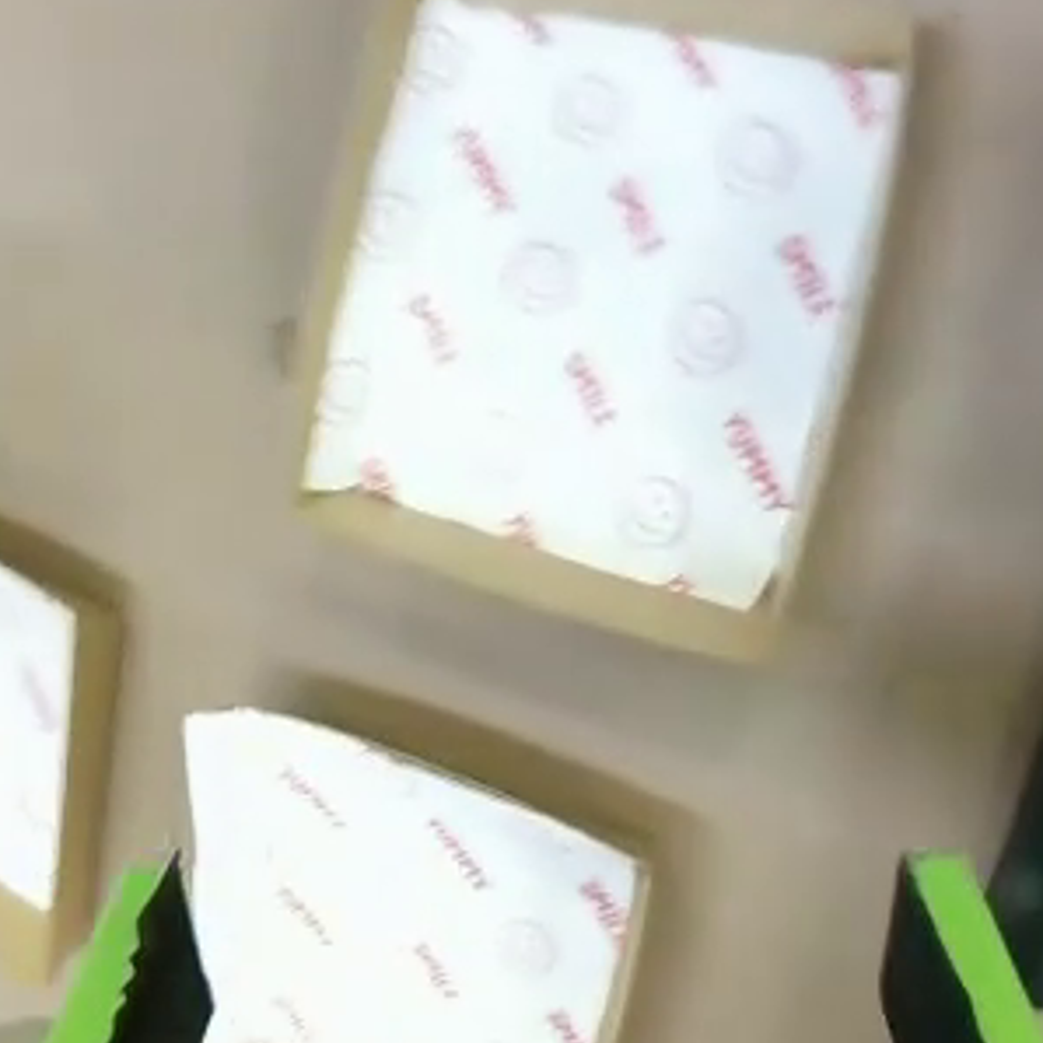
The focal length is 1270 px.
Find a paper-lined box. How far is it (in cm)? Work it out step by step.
Location: (621, 176)
Endpoints: (332, 220), (857, 341)
Size in the image = √((857 − 332)² + (341 − 220)²) = 539 px
True size ≈ 13.4 cm
Depth = focal length × true size ÷ size in the image = 1270 × 13.4 ÷ 539 = 31.6 cm
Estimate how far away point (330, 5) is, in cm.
33.2
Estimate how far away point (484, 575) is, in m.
0.32
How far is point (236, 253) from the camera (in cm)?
35.7
